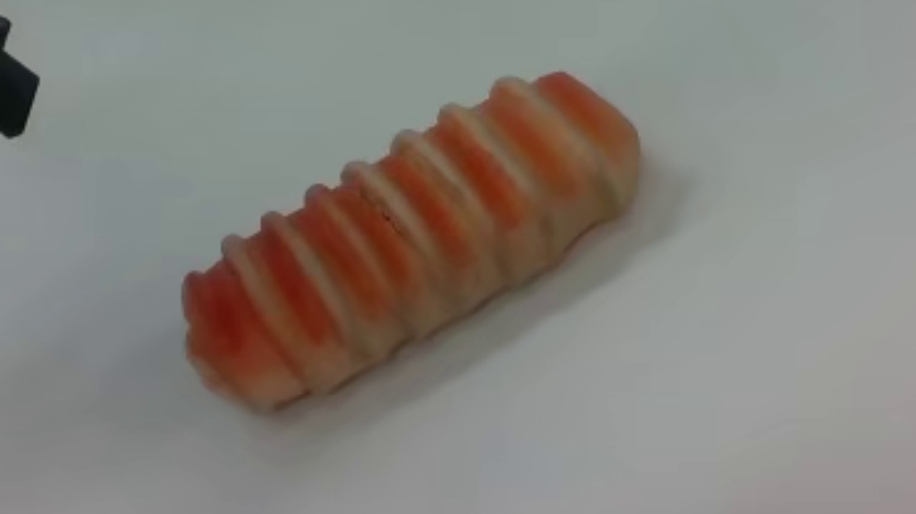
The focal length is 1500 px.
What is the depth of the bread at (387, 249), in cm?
44.0
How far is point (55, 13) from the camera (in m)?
0.732
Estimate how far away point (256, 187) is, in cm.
53.7
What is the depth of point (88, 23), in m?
0.710
